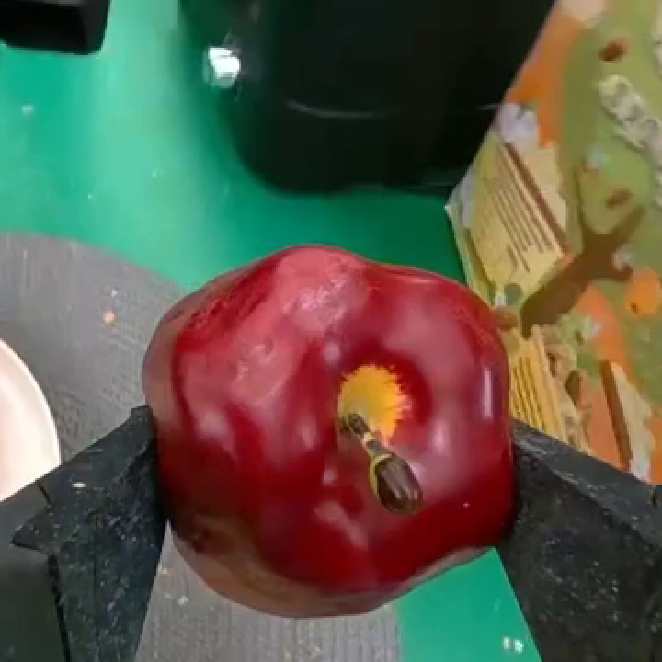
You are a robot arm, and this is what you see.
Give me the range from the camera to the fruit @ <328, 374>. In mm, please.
80 mm.
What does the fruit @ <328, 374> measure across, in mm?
53 mm.
